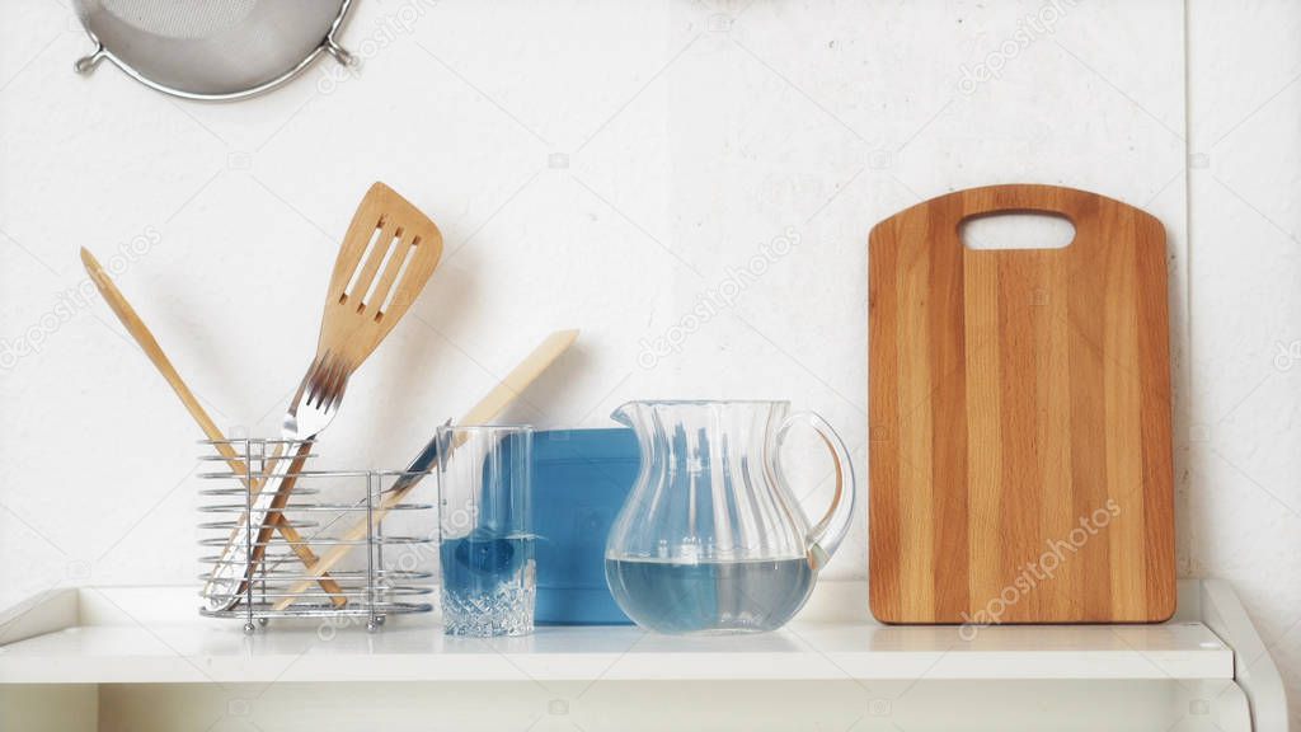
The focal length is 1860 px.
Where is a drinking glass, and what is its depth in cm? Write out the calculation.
Pixel: (485, 529)
Endpoints: (485, 425), (488, 636)
Size in pixels = sqrt((488 - 485)^2 + (636 - 425)^2) = 211 px
Physical size: about 14.5 cm
Distance = focal length * physical size / size in pixels = 1860 * 14.5 / 211 = 127.8 cm
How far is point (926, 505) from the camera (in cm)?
131.6
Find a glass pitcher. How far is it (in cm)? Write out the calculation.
Pixel: (719, 519)
Endpoints: (684, 630), (756, 402)
Size in pixels = sqrt((756 - 684)^2 + (630 - 402)^2) = 239 px
Physical size: about 16.2 cm
Distance = focal length * physical size / size in pixels = 1860 * 16.2 / 239 = 126.1 cm
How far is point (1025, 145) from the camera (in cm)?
137.7
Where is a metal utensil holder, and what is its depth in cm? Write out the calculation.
Pixel: (322, 533)
Endpoints: (200, 493), (431, 580)
Size in pixels = sqrt((431 - 200)^2 + (580 - 493)^2) = 247 px
Physical size: about 18.0 cm
Distance = focal length * physical size / size in pixels = 1860 * 18.0 / 247 = 135.5 cm
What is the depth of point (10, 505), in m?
1.402
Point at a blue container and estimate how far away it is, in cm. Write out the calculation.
Pixel: (579, 520)
Endpoints: (569, 624), (587, 431)
Size in pixels = sqrt((587 - 569)^2 + (624 - 431)^2) = 194 px
Physical size: about 13.9 cm
Distance = focal length * physical size / size in pixels = 1860 * 13.9 / 194 = 133.3 cm
